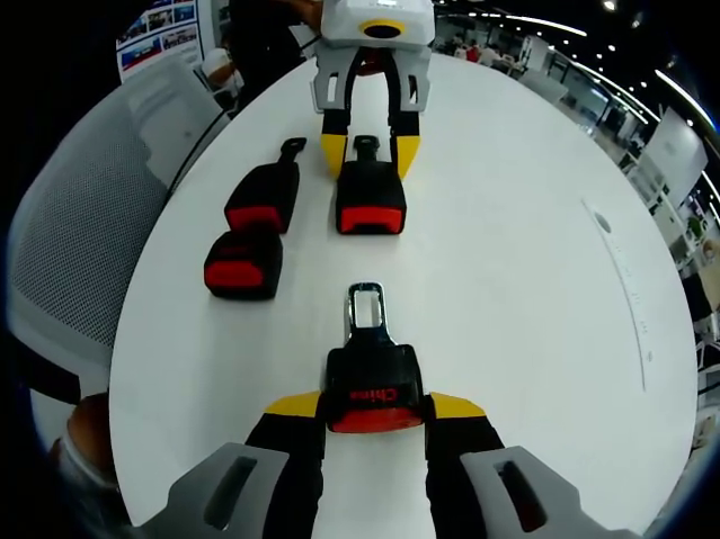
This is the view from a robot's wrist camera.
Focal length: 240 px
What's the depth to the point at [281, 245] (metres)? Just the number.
0.165
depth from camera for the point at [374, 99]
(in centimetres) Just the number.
35.1
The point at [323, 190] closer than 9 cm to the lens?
no
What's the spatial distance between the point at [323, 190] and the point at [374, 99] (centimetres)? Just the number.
27.6
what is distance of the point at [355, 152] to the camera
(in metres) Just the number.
0.248
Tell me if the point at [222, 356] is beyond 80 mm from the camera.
yes
